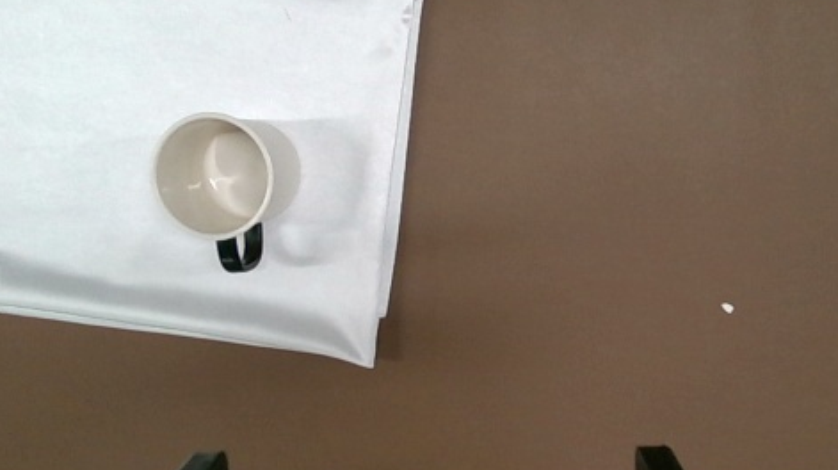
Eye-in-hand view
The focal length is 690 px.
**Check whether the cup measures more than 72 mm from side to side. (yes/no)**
Yes

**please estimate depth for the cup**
About 592 mm

